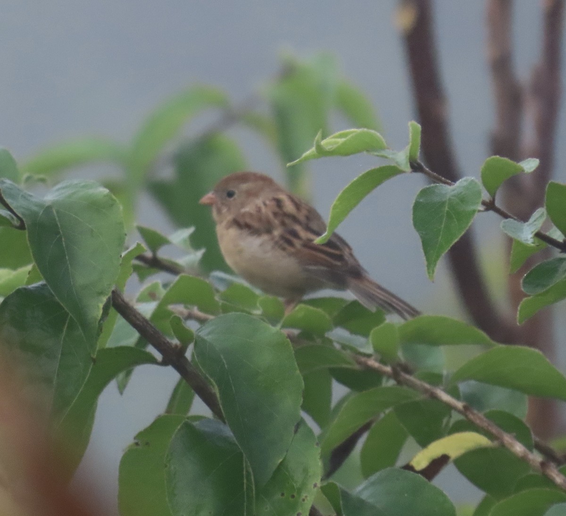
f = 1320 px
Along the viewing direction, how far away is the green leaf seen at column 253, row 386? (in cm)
64.1
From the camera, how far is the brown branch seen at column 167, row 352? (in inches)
25.9
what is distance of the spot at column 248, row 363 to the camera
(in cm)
64.6
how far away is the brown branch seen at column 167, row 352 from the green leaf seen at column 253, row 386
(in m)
0.049
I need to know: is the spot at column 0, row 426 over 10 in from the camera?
yep
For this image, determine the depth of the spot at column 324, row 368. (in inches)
29.4
